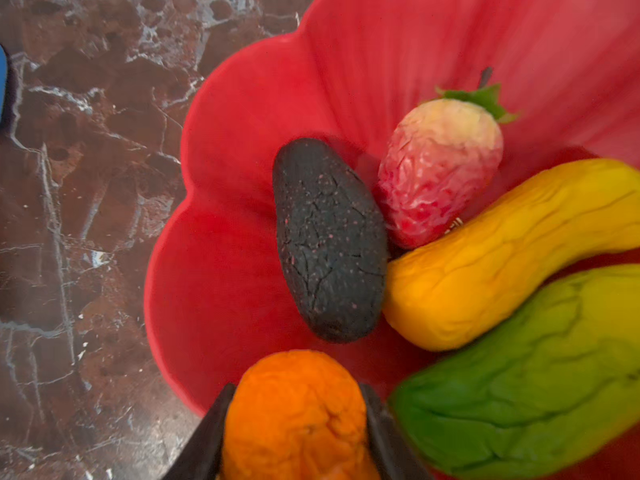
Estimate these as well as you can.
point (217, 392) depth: 10cm
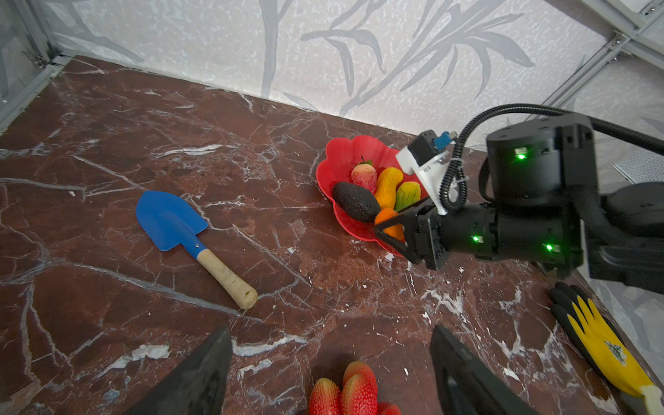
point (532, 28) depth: 55cm
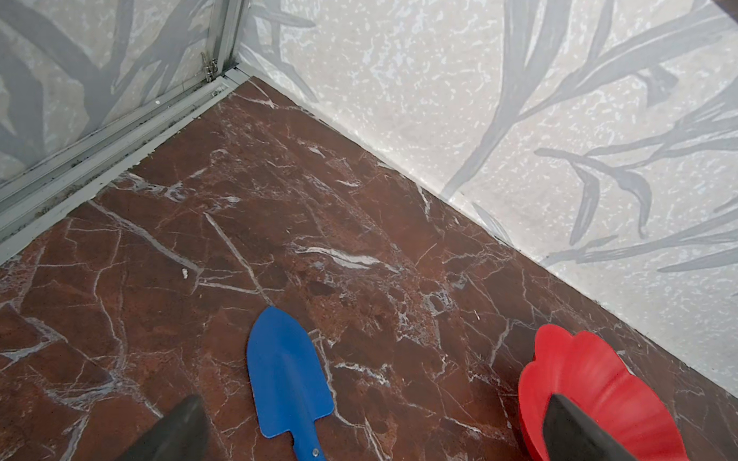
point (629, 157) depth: 48cm
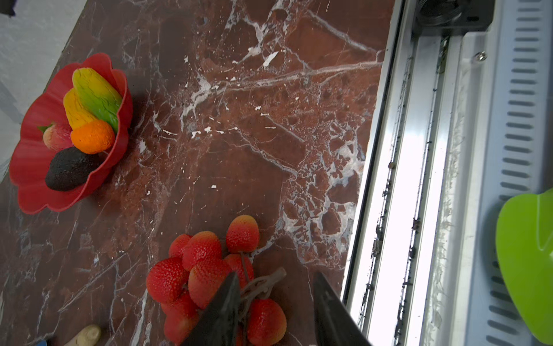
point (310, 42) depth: 27cm
